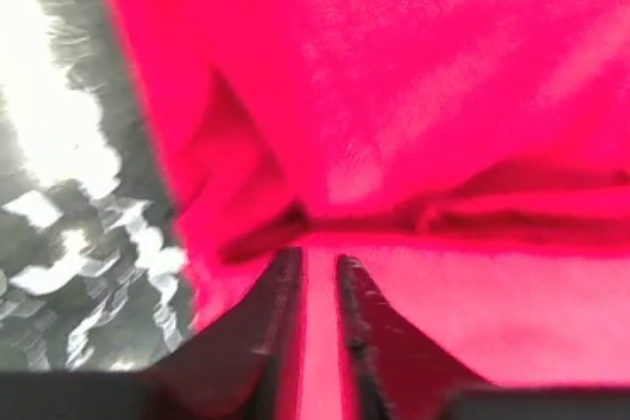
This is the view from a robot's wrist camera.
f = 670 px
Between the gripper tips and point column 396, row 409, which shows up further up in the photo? the gripper tips
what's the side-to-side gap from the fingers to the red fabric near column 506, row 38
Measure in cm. 4.4cm to the right
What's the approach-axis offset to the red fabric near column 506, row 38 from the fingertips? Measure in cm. 4.8cm
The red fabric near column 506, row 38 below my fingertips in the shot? no
